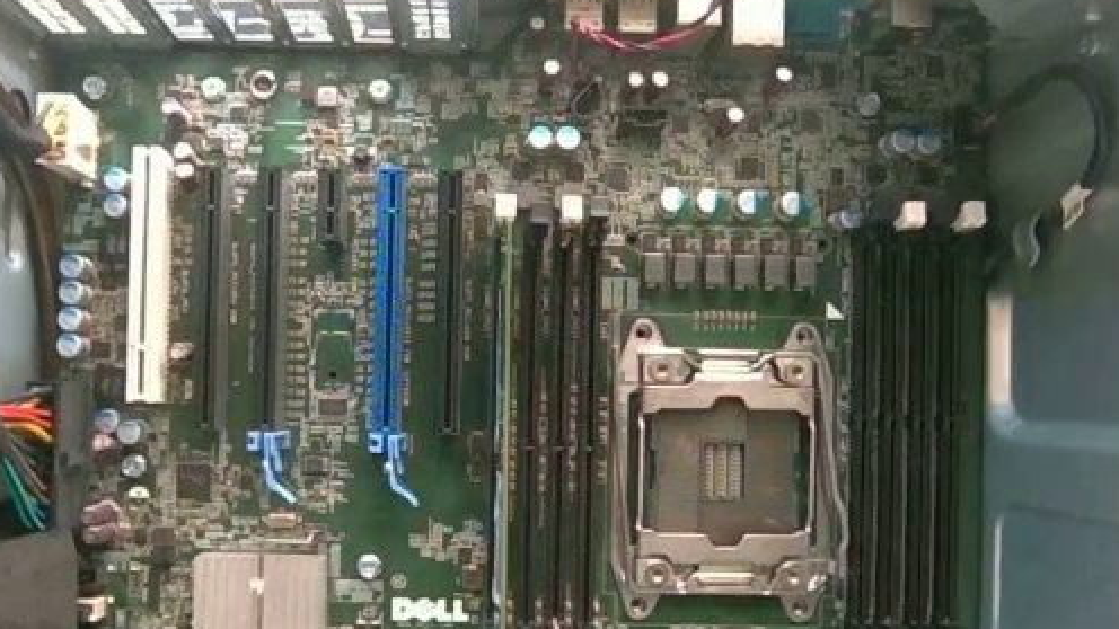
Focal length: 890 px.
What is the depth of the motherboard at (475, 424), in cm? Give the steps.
True size ≈ 26.1 cm
Endpoints: (98, 421), (856, 429)
Size in pixels = √((856 − 98)² + (429 − 421)²) = 758 px
Distance = focal length × true size ÷ size in pixels = 890 × 26.1 ÷ 758 = 30.6 cm
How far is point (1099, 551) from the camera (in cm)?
25.3
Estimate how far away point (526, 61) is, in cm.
31.0
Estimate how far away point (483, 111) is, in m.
0.310
